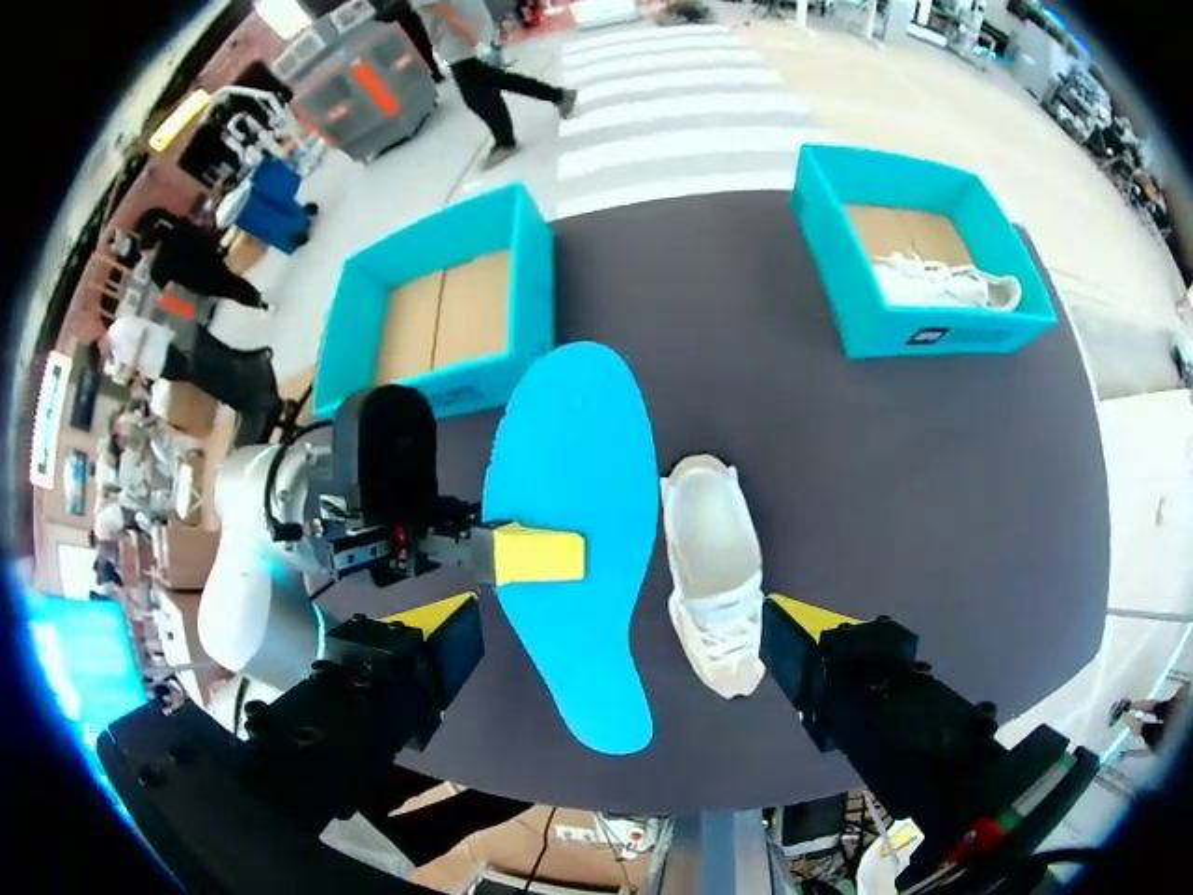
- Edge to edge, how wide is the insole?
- 2.7 inches
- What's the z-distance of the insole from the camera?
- 7.0 inches
